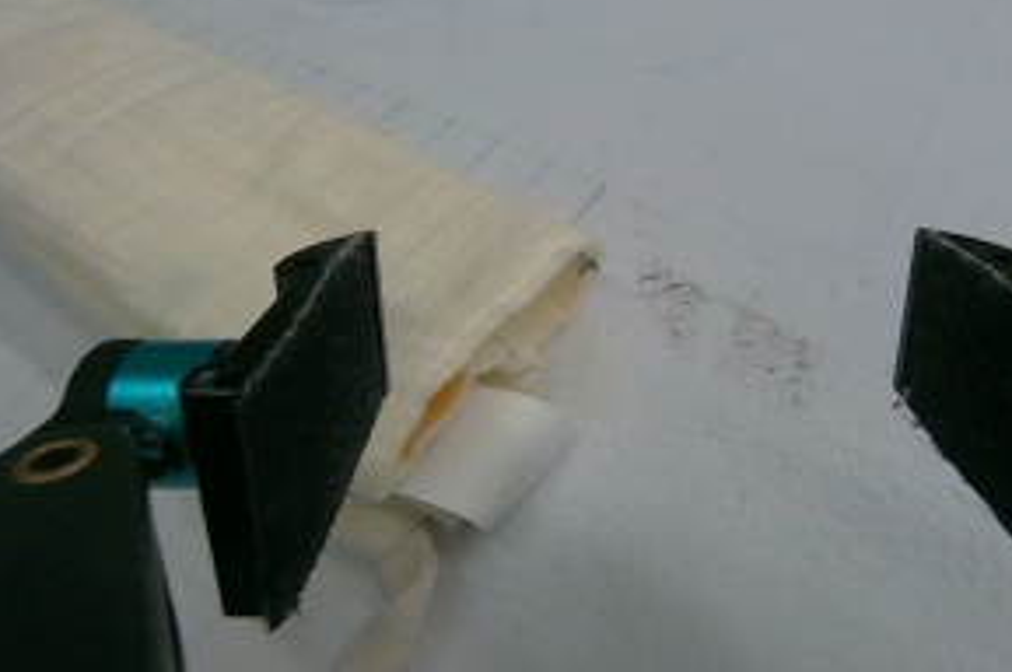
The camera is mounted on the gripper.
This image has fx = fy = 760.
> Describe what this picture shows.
A cream-coloured cloth bag with a white tag and a cord lies on a pale, smudged surface, with black gripper jaws on either side of the view.
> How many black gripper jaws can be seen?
Two jaws
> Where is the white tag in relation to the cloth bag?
The white tag is sticking out of the open end of the cloth bag.
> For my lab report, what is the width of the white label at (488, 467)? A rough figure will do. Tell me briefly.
The white label at (488, 467): about 0.02 m.
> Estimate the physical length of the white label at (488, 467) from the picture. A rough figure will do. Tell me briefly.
Best guess, 0.03 m.
